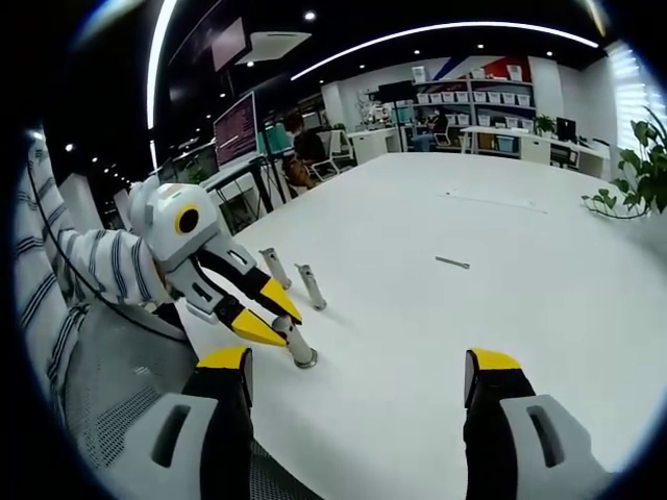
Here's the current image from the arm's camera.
Which one is more in the foreground, pixel (178, 149) or pixel (213, 245)?
pixel (213, 245)
For this image, is pixel (424, 201) less than 4 ft away from the camera? Yes or no?
yes
Is pixel (421, 73) nearer to the point the photo was taken from than pixel (312, 77)? Yes or no?
yes
What distance is pixel (315, 84) from the camera at?
15.6 ft
At what distance from the camera does pixel (387, 84) appear?
9.6 ft
Judging from the image, how far is pixel (213, 245) from pixel (387, 84)?
13.3 ft
